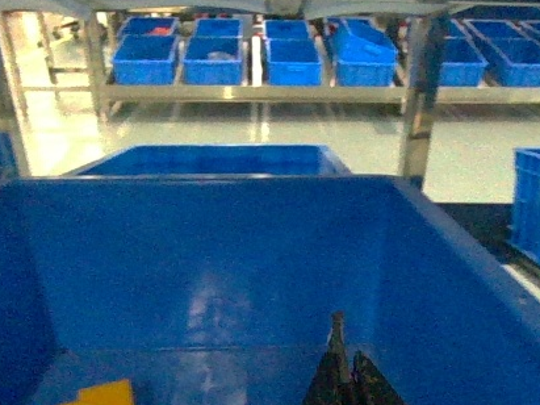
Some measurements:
Relative to the camera, the spot at (29,375) sits at a depth of 44 cm.
Checking the spot at (413,143) against the spot at (218,353), the farther from the camera turns out to be the spot at (413,143).
Seen from the camera, the spot at (272,310) lies at a depth of 49 cm.
